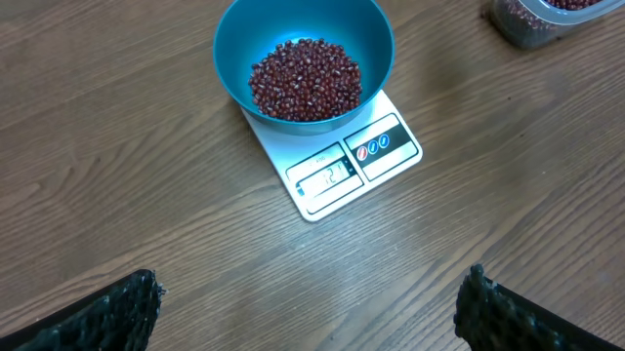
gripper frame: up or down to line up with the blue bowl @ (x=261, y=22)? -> up
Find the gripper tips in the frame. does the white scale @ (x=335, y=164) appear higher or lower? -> higher
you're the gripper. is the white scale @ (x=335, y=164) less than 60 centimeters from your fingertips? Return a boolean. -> true
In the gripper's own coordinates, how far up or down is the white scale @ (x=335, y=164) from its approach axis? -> 6.8 centimeters down
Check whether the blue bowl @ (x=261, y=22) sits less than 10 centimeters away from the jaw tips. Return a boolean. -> false
